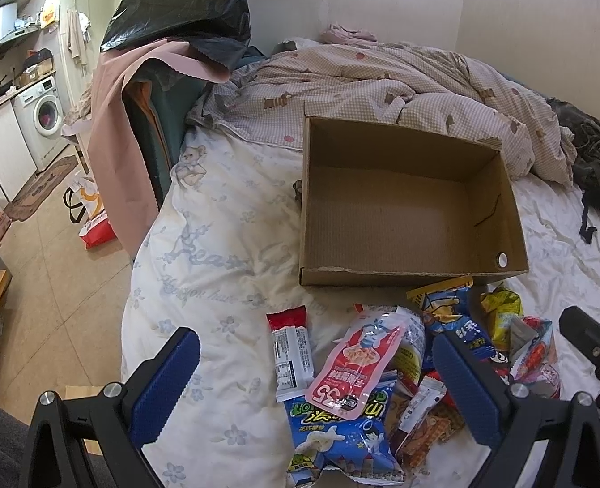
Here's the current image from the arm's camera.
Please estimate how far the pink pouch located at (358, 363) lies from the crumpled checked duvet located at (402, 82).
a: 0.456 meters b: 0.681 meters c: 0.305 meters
b: 0.681 meters
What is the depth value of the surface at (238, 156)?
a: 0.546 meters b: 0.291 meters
a: 0.546 meters
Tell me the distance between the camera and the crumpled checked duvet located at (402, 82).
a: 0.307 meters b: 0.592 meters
b: 0.592 meters
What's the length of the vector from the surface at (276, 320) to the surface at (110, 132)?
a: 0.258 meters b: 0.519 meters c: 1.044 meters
b: 0.519 meters
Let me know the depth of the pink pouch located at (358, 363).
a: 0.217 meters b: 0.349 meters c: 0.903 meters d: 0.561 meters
a: 0.217 meters
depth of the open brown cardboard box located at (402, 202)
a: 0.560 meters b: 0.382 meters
b: 0.382 meters
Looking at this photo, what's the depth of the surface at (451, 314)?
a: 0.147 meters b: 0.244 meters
b: 0.244 meters
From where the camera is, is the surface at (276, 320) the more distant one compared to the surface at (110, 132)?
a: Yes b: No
b: No
